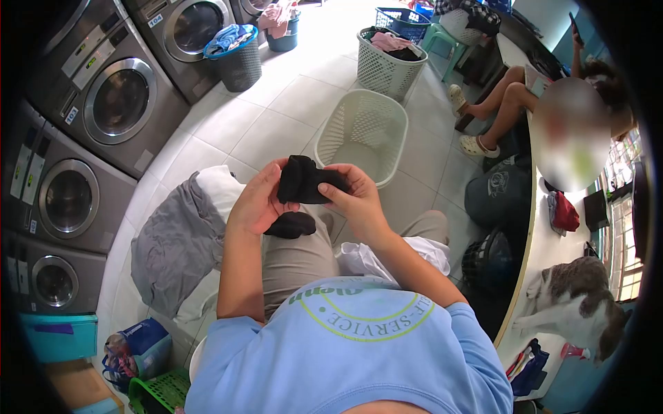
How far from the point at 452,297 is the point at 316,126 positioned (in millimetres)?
1160

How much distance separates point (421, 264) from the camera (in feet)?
1.001

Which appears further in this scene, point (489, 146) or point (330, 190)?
point (489, 146)

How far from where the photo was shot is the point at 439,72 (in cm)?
138.1

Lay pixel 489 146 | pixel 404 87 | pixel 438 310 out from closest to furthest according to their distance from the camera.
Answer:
pixel 438 310
pixel 489 146
pixel 404 87

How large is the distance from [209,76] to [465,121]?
1821 mm

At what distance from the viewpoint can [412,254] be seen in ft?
1.014

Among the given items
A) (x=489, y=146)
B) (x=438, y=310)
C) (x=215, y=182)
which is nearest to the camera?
(x=438, y=310)

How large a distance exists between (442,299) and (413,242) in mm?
216

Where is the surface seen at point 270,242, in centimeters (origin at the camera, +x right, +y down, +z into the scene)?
(-14.1, 8.6, 52.1)

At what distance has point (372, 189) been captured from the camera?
1.061 ft

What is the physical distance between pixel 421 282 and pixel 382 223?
0.123 metres

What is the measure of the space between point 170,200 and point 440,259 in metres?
0.874

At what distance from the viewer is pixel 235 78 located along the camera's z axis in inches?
42.93

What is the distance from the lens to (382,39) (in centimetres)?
87.7

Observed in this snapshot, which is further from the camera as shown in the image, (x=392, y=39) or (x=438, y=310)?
(x=392, y=39)

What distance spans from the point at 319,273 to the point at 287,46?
1675mm

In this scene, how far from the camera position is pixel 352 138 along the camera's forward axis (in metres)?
1.095

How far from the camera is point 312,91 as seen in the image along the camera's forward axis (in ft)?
4.007

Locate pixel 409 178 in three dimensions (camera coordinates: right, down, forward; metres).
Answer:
(0.495, -0.177, 1.168)

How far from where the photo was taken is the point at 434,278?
303 millimetres

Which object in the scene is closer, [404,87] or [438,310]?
[438,310]

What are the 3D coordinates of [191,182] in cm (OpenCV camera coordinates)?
(-46.0, -9.2, 62.0)
